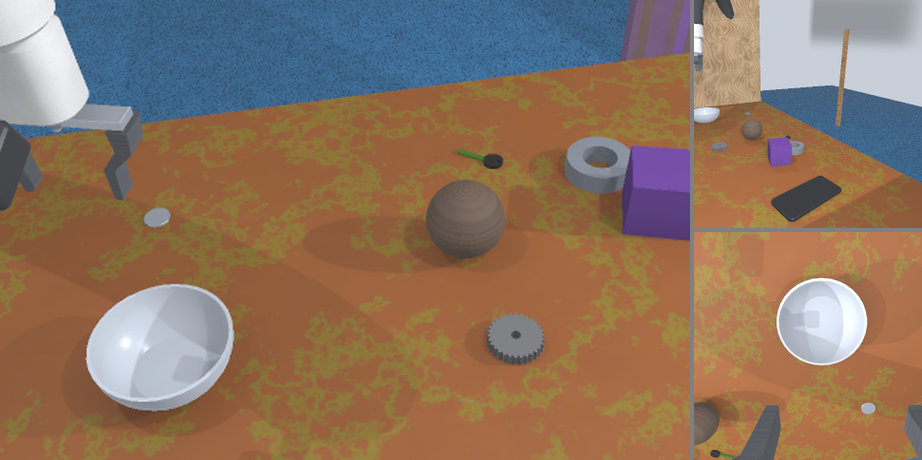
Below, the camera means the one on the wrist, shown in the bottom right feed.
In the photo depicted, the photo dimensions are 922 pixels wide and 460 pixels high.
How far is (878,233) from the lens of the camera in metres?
0.222

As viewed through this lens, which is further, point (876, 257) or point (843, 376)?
point (843, 376)

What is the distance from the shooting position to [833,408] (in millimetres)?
334

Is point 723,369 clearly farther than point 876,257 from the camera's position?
Yes

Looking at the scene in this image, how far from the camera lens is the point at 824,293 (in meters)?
0.248

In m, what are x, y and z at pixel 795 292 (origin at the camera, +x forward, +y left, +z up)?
(0.230, 0.015, 0.066)

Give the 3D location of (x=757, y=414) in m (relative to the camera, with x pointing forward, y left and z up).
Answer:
(0.352, 0.093, -0.126)

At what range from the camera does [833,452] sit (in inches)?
14.92

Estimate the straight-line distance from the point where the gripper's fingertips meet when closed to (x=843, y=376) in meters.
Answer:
0.227

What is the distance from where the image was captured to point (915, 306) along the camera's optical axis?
0.251 m

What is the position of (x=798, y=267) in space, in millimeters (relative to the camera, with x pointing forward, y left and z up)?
(245, 12, 102)

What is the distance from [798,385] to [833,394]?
0.062 meters

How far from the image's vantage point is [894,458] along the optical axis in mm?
374

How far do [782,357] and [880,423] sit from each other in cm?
21.8

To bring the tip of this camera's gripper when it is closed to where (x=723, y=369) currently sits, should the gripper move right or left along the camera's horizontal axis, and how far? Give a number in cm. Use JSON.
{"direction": "left", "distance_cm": 15.4}

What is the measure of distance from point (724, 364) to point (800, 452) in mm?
234

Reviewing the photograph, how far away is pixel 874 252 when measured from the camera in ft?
0.756

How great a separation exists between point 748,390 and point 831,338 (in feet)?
0.569

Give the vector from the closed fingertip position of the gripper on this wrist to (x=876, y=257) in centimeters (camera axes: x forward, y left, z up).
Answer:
(14.8, -7.1, 14.4)

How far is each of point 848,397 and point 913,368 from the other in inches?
4.54

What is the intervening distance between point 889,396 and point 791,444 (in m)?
0.215

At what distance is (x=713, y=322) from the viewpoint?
11.22 inches

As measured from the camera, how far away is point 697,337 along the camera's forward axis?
0.297 m
